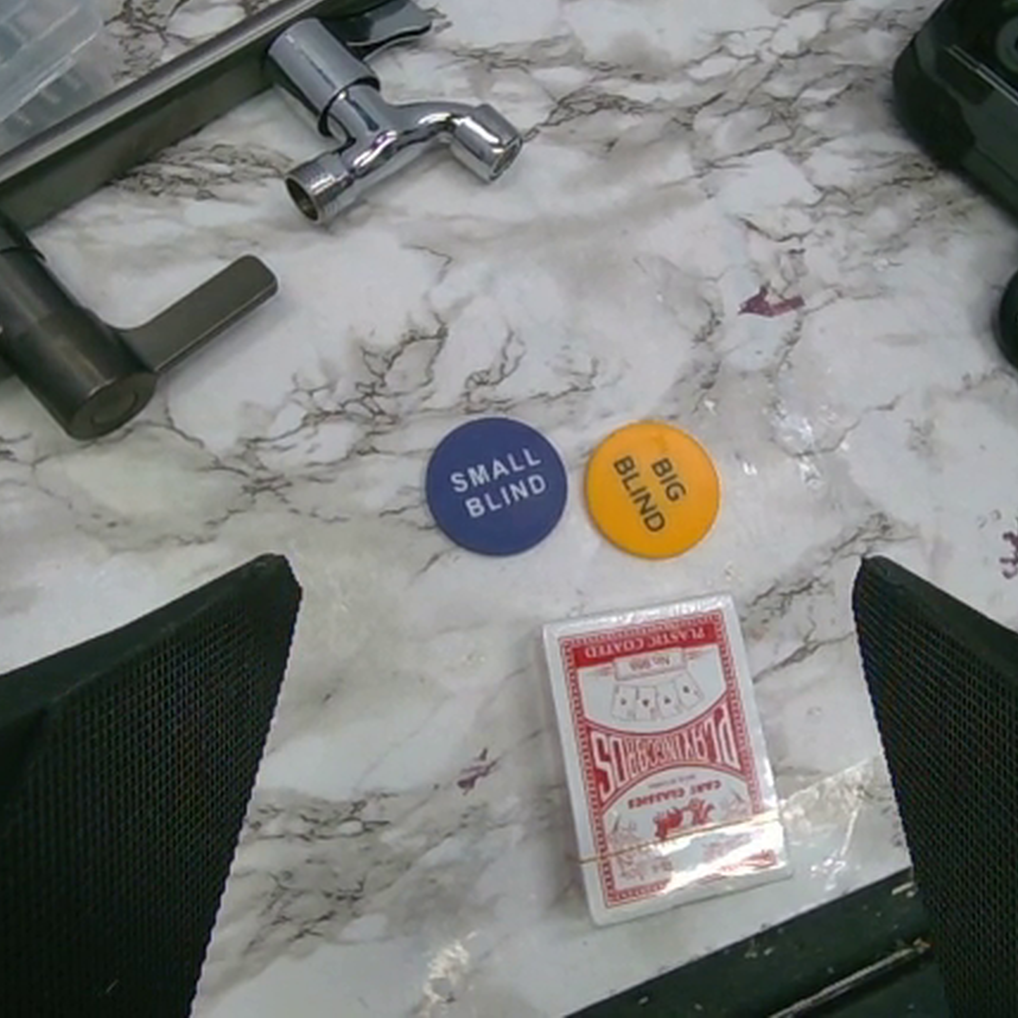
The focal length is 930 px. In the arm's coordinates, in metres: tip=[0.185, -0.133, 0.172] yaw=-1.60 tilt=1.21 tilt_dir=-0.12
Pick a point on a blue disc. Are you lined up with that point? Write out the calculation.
Blue disc: at (494, 482)
Going straight down, the gripper lands at: (479, 674)
Gap right in the image ~ 0.002 m
Gap up in the image ~ 0.064 m
Image right, in the arm's axes = (cos(yaw), sin(yaw)) = (cos(-1.60), sin(-1.60)) = (-0.029, -1.000)
Image up, in the arm's axes = (-sin(yaw), cos(yaw)) = (1.000, -0.029)
Move = gap right * image right + gap up * image up = 0.002 * (-0.029, -1.000) + 0.064 * (1.000, -0.029) = (0.064, -0.004) m
Target = tip + move = (0.185, -0.133) + (0.064, -0.004) = (0.249, -0.137) m
Distance to move = sqrt(0.064**2 + (-0.004)**2) = 0.064 m
Lined up (within 0.02 m)? 0.064 >= 0.02, so no
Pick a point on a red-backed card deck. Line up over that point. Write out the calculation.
Red-backed card deck: at (667, 767)
Going straight down, the gripper lands at: (479, 674)
Gap right in the image ~ 0.058 m
Gap up in the image ~ -0.028 m
Image right, in the arm's axes = (cos(yaw), sin(yaw)) = (cos(-1.60), sin(-1.60)) = (-0.029, -1.000)
Image up, in the arm's axes = (-sin(yaw), cos(yaw)) = (1.000, -0.029)
Move = gap right * image right + gap up * image up = 0.058 * (-0.029, -1.000) + (-0.028) * (1.000, -0.029) = (-0.030, -0.057) m
Target = tip + move = (0.185, -0.133) + (-0.030, -0.057) = (0.155, -0.190) m
Distance to move = sqrt((-0.030)**2 + (-0.057)**2) = 0.064 m
Already lined up (within 0.02 m)? 0.064 >= 0.02, so no
